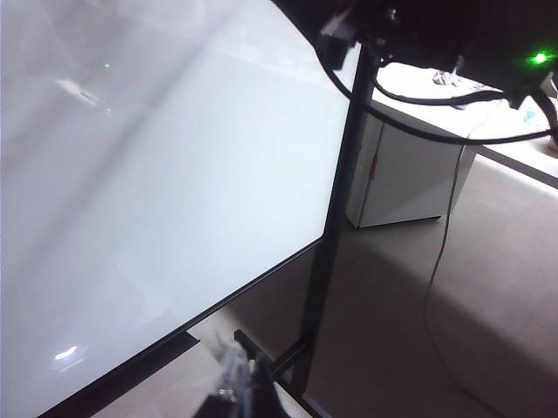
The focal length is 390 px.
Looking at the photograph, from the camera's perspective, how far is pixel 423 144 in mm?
1682

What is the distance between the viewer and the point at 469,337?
1.43 metres

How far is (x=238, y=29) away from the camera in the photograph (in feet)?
1.32

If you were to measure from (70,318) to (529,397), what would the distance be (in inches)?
54.90

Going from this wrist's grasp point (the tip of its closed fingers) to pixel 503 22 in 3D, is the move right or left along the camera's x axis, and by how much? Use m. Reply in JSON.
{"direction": "right", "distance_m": 0.128}

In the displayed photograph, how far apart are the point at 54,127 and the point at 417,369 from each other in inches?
51.62

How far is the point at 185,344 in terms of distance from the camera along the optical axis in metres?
0.54

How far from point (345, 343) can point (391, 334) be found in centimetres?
17.8

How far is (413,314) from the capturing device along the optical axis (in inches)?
59.10

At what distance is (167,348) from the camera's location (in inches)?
21.07

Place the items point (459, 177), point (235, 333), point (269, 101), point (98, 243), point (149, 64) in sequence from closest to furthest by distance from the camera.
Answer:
point (149, 64) → point (98, 243) → point (269, 101) → point (235, 333) → point (459, 177)

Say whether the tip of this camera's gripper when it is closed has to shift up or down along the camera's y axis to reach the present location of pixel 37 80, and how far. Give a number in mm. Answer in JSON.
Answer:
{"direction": "up", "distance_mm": 135}

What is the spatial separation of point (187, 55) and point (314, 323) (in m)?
0.71

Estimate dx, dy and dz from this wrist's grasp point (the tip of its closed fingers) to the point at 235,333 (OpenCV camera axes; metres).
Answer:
(-0.153, 0.360, 1.177)

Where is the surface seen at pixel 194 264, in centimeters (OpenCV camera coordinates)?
(-12.1, 7.2, 52.2)

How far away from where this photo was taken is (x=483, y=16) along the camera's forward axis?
0.725ft

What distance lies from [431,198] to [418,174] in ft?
0.61

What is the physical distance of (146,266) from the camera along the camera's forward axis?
0.46m

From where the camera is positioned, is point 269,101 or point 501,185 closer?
point 269,101

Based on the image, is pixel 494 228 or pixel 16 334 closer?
pixel 16 334

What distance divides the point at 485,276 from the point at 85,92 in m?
1.74

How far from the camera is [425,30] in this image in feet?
0.77

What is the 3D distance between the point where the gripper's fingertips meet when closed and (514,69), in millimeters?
224

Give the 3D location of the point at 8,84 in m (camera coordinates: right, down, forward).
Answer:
(-0.200, -0.091, 0.285)

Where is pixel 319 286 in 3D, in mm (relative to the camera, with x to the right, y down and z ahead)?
(72, 167, 859)

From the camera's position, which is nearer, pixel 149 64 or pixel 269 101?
pixel 149 64

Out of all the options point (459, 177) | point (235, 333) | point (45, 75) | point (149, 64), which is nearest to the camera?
point (45, 75)
